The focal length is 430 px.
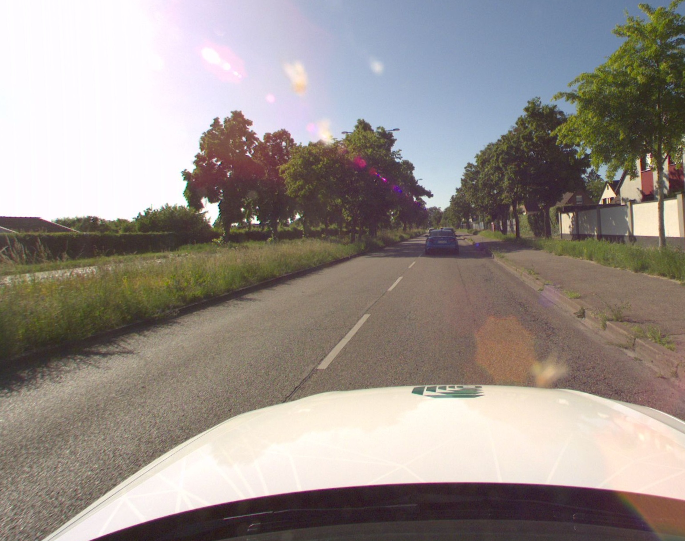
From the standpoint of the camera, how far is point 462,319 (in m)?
7.13

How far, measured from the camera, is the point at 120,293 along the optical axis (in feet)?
29.3

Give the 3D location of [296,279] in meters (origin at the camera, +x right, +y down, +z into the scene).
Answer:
(-1.39, 0.26, 15.30)

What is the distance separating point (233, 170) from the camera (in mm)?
45103

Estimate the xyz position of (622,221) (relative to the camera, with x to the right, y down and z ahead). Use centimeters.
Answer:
(1371, -226, 1862)

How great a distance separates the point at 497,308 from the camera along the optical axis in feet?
26.2

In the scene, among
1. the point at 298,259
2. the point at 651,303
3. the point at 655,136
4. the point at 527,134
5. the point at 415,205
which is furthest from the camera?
the point at 415,205

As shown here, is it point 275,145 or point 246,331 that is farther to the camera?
point 275,145

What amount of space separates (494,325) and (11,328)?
6384mm

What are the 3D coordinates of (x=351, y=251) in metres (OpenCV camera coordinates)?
(0.69, -1.10, 25.40)

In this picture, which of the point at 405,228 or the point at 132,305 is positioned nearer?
the point at 132,305

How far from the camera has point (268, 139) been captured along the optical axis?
2296 inches

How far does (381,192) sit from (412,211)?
124 ft

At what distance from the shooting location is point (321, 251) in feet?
66.6

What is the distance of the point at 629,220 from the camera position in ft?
58.6

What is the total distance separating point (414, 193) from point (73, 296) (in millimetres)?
69855

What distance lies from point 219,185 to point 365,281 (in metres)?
35.2

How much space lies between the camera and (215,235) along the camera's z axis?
190 feet

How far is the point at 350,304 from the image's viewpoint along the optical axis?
9359 mm

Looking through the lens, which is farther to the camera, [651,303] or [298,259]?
[298,259]

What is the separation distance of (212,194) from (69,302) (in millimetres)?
39629

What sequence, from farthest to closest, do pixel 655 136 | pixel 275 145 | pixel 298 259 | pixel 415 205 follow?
pixel 415 205 > pixel 275 145 > pixel 298 259 > pixel 655 136

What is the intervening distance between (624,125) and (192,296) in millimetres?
10584
